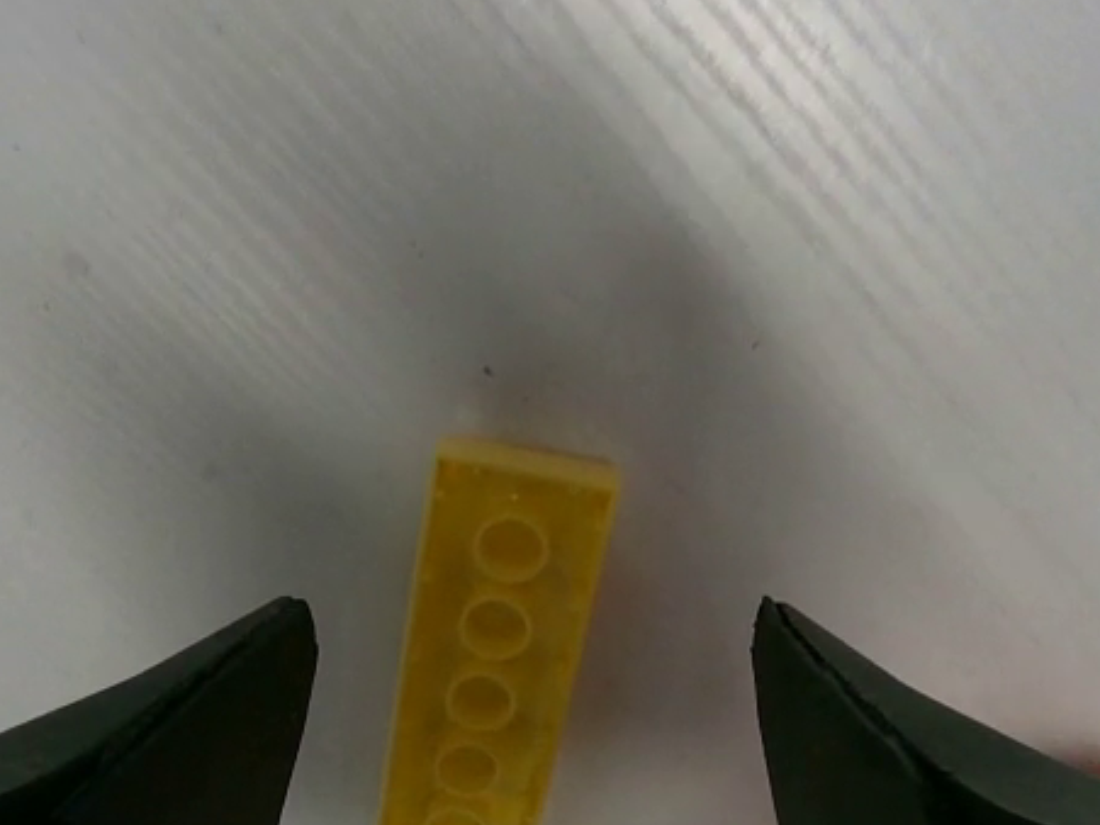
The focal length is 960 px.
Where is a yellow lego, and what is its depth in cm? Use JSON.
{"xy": [509, 560], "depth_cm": 16.7}
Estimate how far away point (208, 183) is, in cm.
15.3
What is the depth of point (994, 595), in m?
0.180
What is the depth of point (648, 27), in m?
0.143
